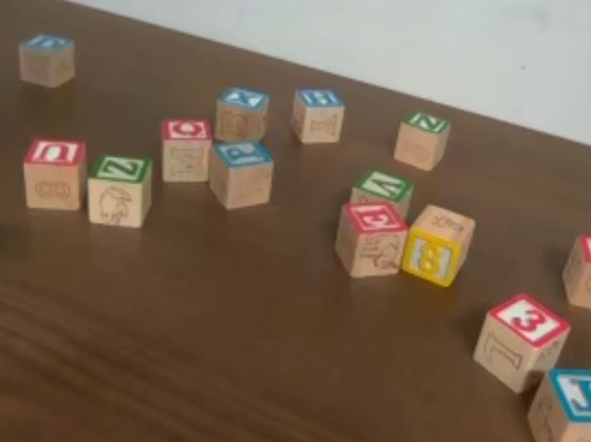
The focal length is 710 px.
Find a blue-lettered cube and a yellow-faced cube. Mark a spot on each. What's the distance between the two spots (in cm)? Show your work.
Blue-lettered cube: pixel (241, 167), depth ~ 43.4 cm
Yellow-faced cube: pixel (443, 233), depth ~ 40.0 cm
Difference in the image plane ~ 12.3 cm
Depth difference = 43.4 - 40.0 = 3.4 cm
Distance = sqrt(difference in the image plane**2 + depth difference**2) = sqrt(12.3**2 + 3.4**2) = 12.8 cm
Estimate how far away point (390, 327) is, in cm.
37.2
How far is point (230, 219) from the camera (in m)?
0.435
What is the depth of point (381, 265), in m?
0.406
